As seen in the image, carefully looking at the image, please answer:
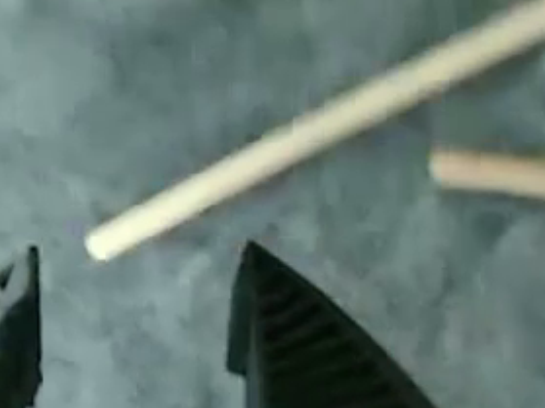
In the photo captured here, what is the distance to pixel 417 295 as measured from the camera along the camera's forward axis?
0.163 metres

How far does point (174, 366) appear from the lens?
0.531 feet

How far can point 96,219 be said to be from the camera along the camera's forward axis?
0.509 ft

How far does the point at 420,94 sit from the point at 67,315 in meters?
0.073

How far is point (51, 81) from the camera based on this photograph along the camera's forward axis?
0.491ft

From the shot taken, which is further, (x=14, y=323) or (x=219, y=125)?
(x=219, y=125)

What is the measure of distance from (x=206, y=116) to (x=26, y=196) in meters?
0.035

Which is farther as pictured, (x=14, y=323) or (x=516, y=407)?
(x=516, y=407)

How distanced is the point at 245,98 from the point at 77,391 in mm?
62

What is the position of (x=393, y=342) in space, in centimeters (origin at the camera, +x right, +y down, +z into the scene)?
(2.1, 2.5, 16.5)

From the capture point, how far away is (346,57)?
0.154 meters

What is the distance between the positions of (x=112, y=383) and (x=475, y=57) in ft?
0.280

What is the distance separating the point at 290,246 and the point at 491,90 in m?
0.043

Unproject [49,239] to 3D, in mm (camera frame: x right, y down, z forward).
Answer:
(-40, 7, 155)

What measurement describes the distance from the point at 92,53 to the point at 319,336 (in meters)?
0.067

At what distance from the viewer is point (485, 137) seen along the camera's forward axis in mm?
158

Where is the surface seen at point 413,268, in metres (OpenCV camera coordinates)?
(0.024, 0.011, 0.162)

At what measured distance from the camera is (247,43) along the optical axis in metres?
0.152

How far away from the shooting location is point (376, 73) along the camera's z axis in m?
0.154

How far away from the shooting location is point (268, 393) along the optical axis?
0.099m
